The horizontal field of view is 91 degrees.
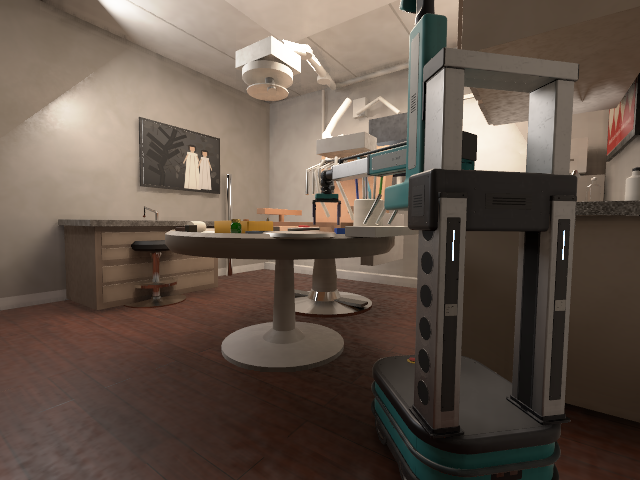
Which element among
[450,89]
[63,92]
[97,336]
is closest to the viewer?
[450,89]

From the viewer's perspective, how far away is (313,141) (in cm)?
520.8

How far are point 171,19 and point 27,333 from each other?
3.267m

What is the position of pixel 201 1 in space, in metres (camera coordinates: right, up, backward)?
(-1.158, 2.330, -3.080)

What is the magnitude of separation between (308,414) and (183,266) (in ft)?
8.909

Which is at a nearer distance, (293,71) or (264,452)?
(264,452)

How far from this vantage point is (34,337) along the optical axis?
7.505ft

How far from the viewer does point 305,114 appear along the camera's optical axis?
5.280 metres

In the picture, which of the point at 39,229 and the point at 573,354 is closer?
the point at 573,354

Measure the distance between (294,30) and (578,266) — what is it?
3541 millimetres

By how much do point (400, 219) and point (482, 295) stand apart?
1.511m

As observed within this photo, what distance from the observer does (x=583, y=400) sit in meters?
1.445

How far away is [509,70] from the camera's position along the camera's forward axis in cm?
86.3

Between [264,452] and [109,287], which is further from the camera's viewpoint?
[109,287]

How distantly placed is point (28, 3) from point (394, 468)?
473.6 centimetres

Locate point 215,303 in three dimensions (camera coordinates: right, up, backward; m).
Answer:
(-1.093, -0.664, -3.296)

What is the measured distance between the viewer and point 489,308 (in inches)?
64.96

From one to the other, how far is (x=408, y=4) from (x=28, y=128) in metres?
3.729

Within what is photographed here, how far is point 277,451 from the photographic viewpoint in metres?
1.177

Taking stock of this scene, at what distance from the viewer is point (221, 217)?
16.274 feet

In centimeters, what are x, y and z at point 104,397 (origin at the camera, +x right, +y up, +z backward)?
(-104.1, -76.1, -152.3)

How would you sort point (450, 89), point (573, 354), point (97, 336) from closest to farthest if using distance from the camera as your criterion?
point (450, 89) < point (573, 354) < point (97, 336)

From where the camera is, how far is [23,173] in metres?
3.043
